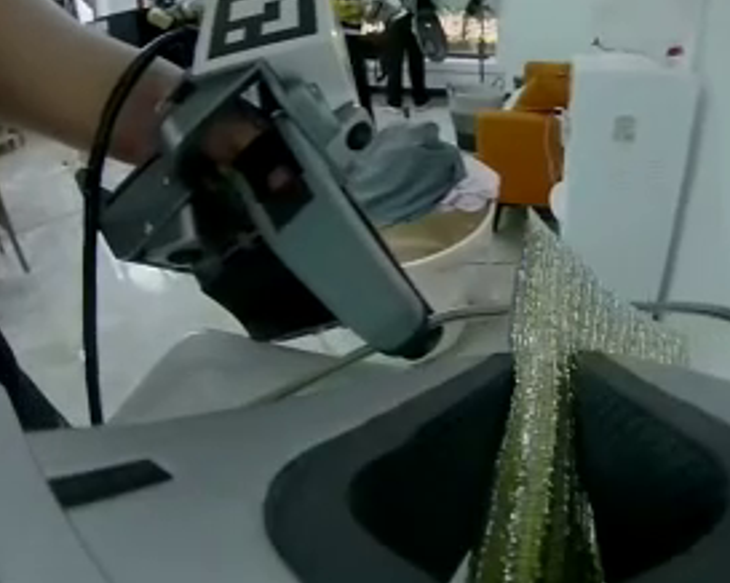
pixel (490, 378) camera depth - 3.7 in
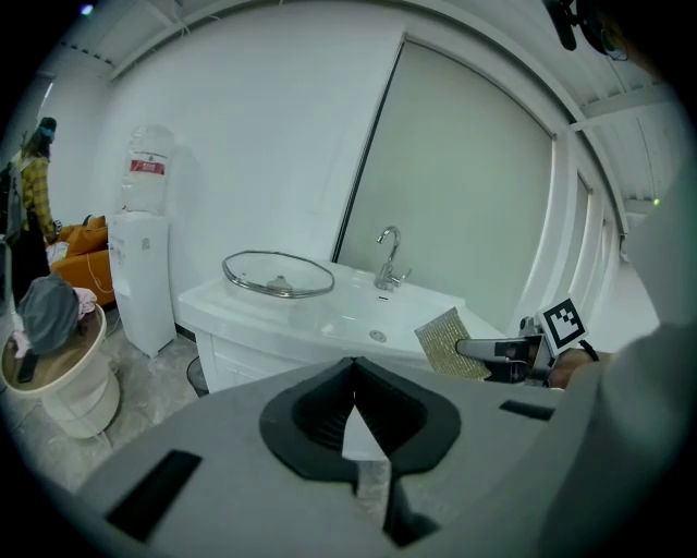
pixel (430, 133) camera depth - 28.1 in
